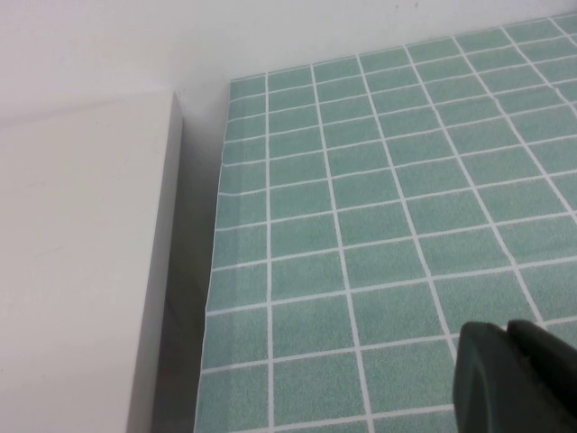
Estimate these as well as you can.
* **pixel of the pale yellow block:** Pale yellow block not found.
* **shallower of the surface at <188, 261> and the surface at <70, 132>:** The surface at <70, 132>.
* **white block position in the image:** <82, 271>
